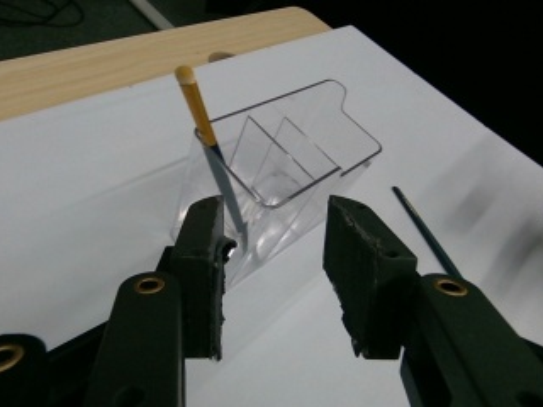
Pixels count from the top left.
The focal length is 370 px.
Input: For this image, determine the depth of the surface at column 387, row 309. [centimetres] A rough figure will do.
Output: ~8 centimetres
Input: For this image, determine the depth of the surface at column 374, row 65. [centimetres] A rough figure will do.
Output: ~53 centimetres
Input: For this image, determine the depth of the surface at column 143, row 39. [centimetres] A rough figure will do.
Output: ~43 centimetres
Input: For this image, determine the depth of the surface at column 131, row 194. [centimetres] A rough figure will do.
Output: ~27 centimetres
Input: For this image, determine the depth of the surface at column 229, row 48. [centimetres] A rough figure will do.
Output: ~47 centimetres
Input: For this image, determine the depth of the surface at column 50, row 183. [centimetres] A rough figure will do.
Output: ~25 centimetres
